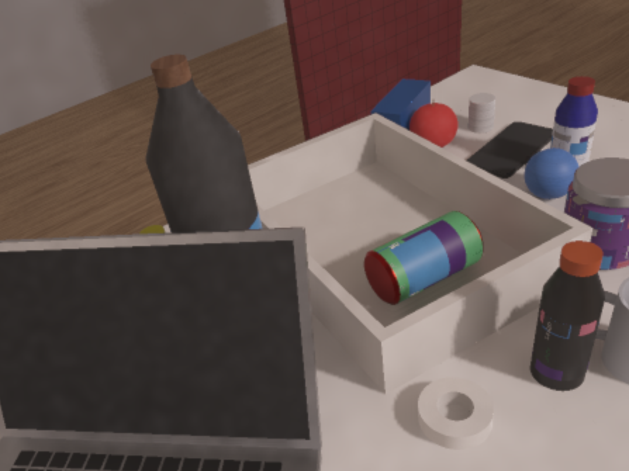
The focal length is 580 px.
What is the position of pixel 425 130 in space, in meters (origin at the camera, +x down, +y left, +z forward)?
(-0.155, -0.164, 0.888)

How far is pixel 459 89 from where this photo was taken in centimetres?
108.6

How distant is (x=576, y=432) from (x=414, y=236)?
0.248 m

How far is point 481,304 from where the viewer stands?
1.877 feet

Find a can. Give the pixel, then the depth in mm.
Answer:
(422, 257), 629 mm

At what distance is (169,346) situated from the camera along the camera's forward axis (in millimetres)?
508

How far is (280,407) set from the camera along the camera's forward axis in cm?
50.5

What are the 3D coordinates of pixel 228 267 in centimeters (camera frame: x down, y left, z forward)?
(2.7, 7.2, 48.3)

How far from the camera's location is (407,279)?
0.621 metres

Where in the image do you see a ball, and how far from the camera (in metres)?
[550, 173], 0.742 metres

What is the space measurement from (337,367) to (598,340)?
25.9 centimetres

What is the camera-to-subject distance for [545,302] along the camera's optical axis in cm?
50.2

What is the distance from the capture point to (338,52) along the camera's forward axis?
1875 mm

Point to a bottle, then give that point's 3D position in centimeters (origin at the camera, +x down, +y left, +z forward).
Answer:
[569, 318], at (6.9, -21.0, 48.9)

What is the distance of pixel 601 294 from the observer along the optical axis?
486mm
